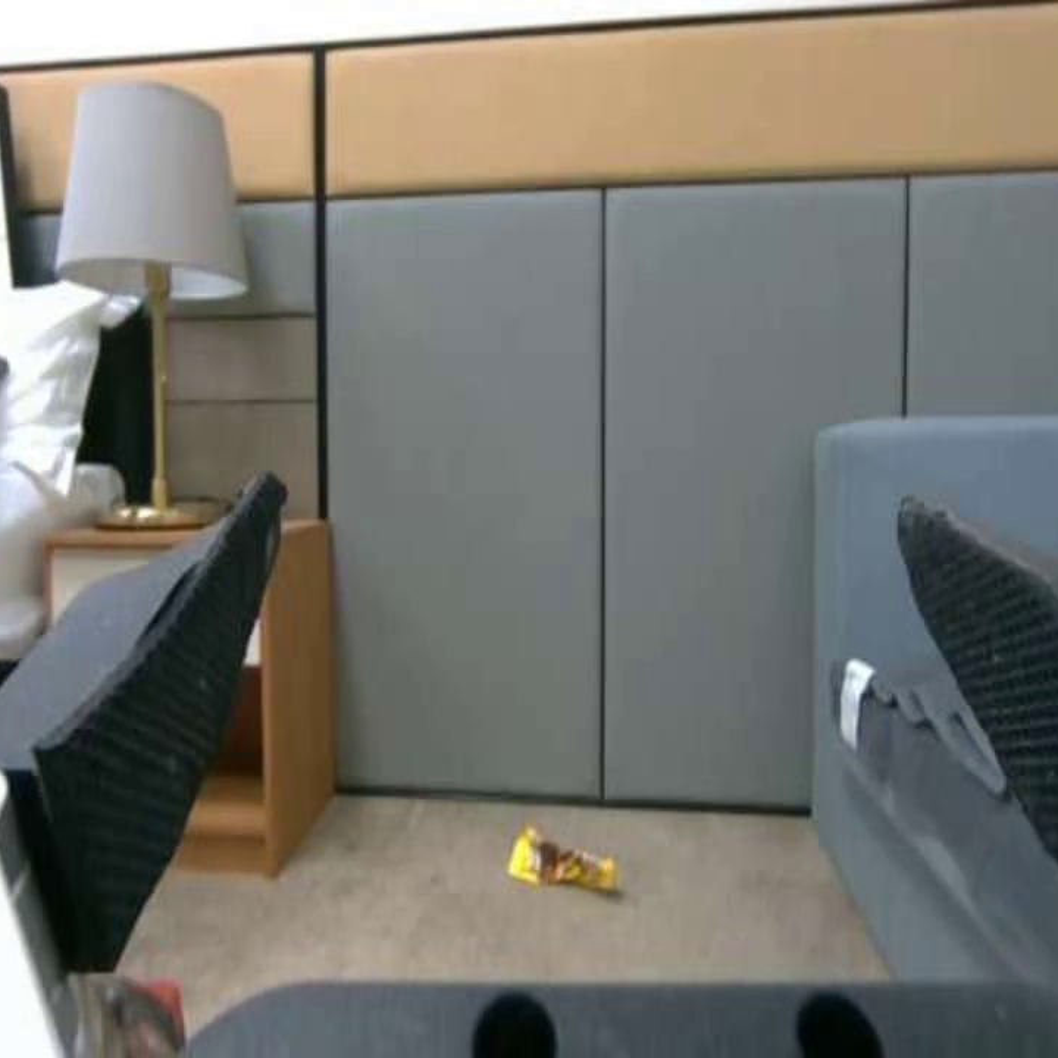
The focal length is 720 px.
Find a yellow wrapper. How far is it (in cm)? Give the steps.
Position in the image: (538, 861)
Edges: (514, 849), (617, 888)
Size in pixels = √((617 - 514)² + (888 - 849)²) = 110 px
Physical size ≈ 17.6 cm
Depth = focal length · physical size / size in pixels = 720 · 17.6 / 110 = 115.2 cm
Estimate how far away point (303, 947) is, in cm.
96.5
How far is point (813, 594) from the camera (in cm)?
128.0
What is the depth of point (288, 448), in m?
1.359
